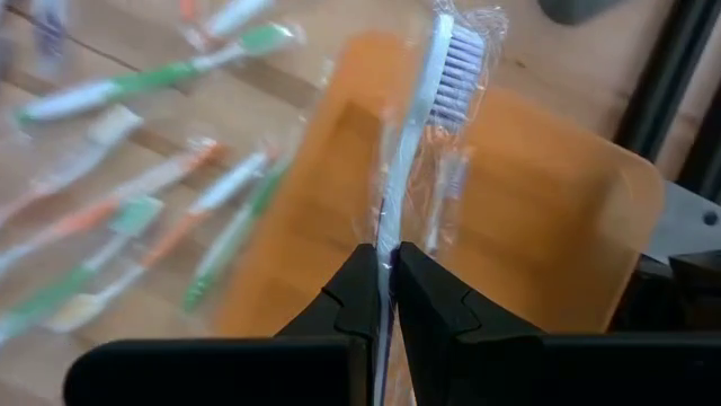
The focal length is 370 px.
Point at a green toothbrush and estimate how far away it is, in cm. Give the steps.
Pixel: (231, 238)
Endpoints: (184, 306), (286, 159)
Size in pixels = sqrt((286 - 184)^2 + (306 - 159)^2) = 179 px
Real size: about 11.8 cm
Distance = focal length * real size / size in pixels = 370 * 11.8 / 179 = 24.4 cm
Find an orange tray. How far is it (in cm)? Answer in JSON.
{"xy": [564, 195], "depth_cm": 25.1}
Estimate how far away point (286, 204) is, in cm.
24.3
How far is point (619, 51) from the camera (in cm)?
25.6
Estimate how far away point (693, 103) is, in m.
0.246
